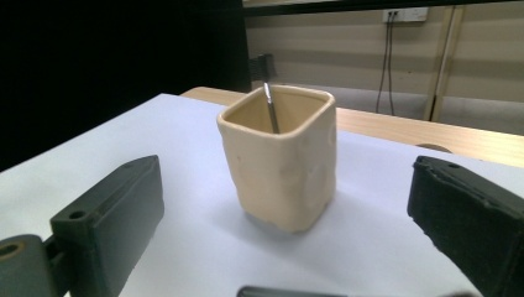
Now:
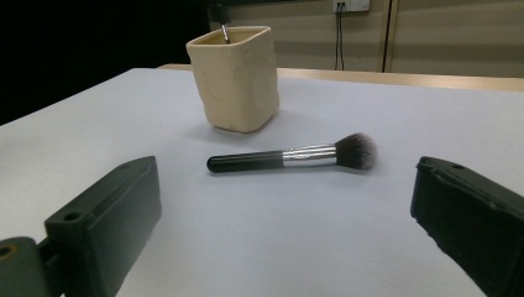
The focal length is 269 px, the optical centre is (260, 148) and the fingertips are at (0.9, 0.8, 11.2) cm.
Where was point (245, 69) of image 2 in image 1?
[297, 166]
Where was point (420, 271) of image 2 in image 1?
out of view
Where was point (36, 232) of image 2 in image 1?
out of view
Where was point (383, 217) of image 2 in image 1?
out of view
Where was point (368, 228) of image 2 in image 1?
out of view
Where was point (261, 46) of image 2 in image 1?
[322, 126]
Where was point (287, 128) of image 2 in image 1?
[347, 228]
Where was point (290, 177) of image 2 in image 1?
out of view
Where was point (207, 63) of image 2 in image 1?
[243, 150]
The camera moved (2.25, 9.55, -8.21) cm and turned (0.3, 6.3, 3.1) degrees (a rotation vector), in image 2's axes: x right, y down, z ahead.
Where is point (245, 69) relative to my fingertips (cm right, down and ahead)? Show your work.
Match in image 1: (297, 166)
Lens distortion: small
Corrected for the turn = (297, 166) rotated by (-0.3, -6.3, -3.1) degrees = (268, 166)
Parallax in y = 166 − 69 = 97 px
Pixels from centre = 166 − 148 = 18 px
Depth = (focal length × move down − pixels from centre × move ahead) / parallax = (269 × 9.55 − 18 × (-8.21)) / 97 = (2568.95 − (-147.78)) / 97 = 2716.73 / 97 = 28.0 cm
Right of the camera = (x − centre x) × depth / focal length = (245 − 260) × 28.0 / 269 = -1.6 cm
Down from the camera = (y − centre y) × depth / focal length = (69 − 148) × 28.0 / 269 = -8.2 cm
Offset = (right, down, depth) − fingertips = (-1.6, -8.2, 28.0) − (0.9, 0.8, 11.2) = (-2.5, -9.0, 16.8) cm
Between the fingers? no
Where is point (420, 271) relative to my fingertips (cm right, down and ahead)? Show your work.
Match in image 1: out of view, so can't triangulate
Depth ≈ 16.5 cm
Right of the camera = (x − centre x) × depth / focal length = (420 − 260) × 16.5 / 269 = 9.8 cm
Down from the camera = (y − centre y) × depth / focal length = (271 − 148) × 16.5 / 269 = 7.5 cm
Offset = (right, down, depth) − fingertips = (9.8, 7.5, 16.5) − (0.9, 0.8, 11.2) = (8.9, 6.7, 5.3) cm
Between the fingers? no
